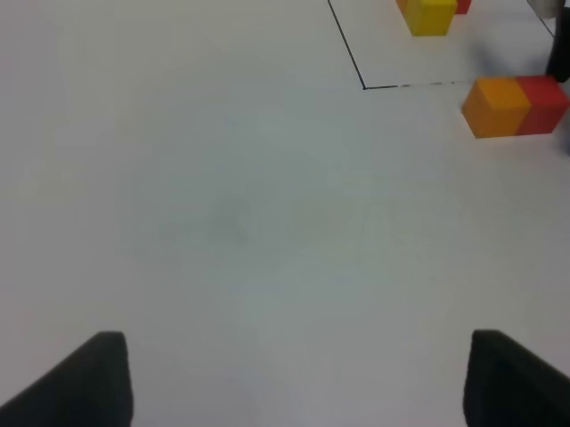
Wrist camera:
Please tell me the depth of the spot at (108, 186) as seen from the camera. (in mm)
Somewhere near 437 mm.
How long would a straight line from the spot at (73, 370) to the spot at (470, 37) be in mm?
About 606 mm, straight-line.
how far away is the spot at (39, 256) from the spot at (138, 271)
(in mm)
Just about 72 mm.
